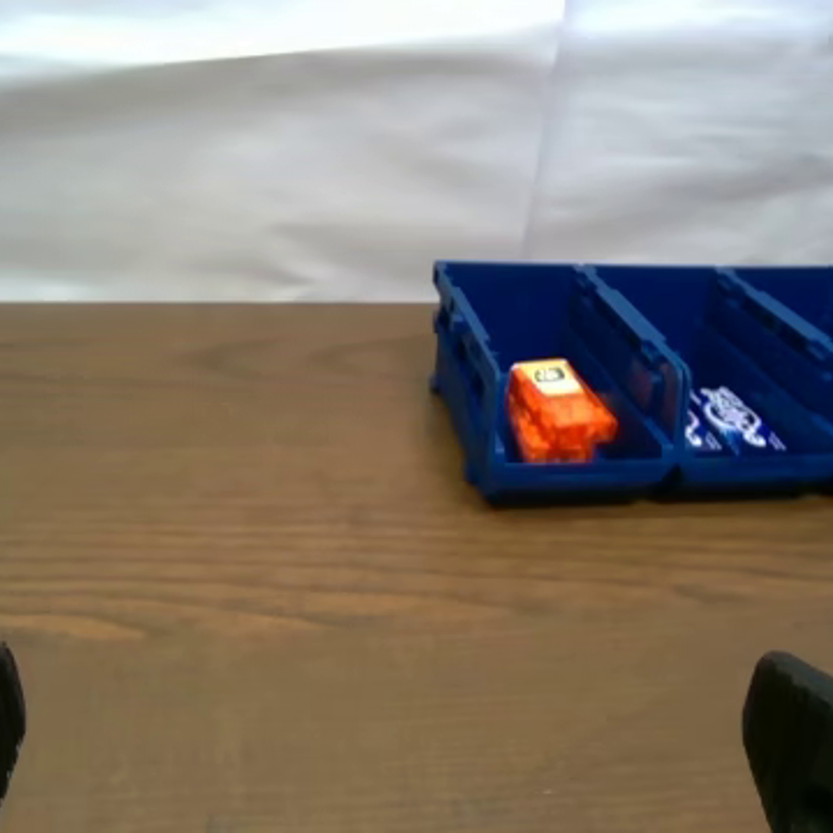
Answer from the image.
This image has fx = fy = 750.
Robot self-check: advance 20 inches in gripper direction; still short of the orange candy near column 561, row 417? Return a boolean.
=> False
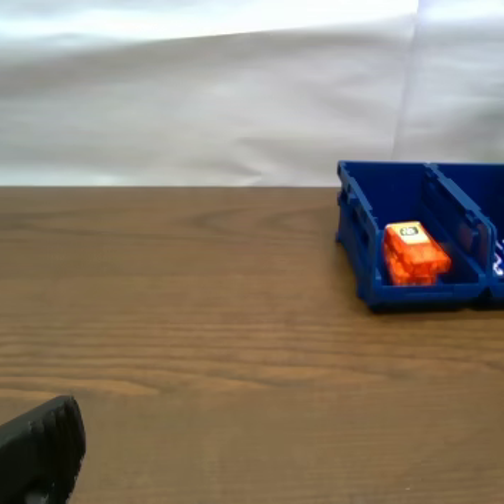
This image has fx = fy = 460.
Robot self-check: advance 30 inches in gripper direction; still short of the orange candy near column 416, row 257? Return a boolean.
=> False
